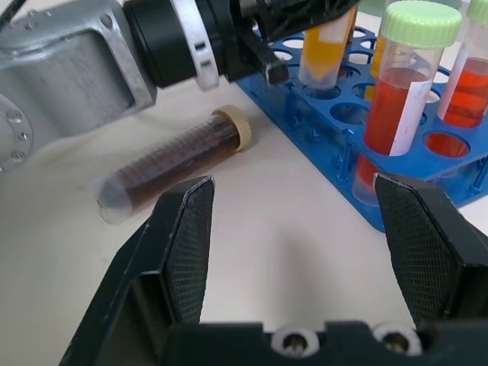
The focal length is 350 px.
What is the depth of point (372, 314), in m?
0.171
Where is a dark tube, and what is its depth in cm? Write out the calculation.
Position in the image: (172, 161)
Opposite edges: (98, 207), (246, 119)
Size in pixels = √((246 - 98)² + (207 - 119)²) = 172 px
Actual size ≈ 11.7 cm
Distance from the camera = focal length × actual size / size in pixels = 350 × 11.7 / 172 = 23.8 cm
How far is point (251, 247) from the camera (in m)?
0.203
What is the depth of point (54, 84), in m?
0.155
